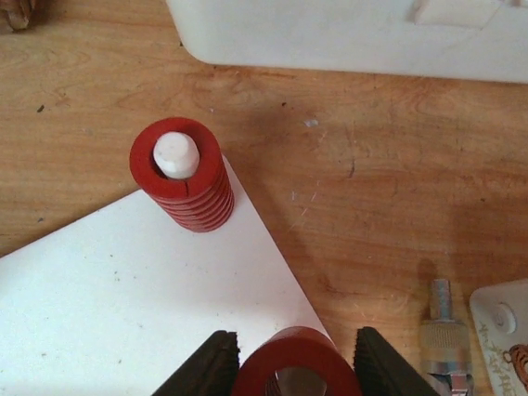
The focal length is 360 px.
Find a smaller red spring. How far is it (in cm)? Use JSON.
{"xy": [199, 202], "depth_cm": 12.5}
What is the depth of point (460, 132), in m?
0.21
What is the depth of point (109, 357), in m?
0.15
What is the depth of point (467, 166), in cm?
20.2
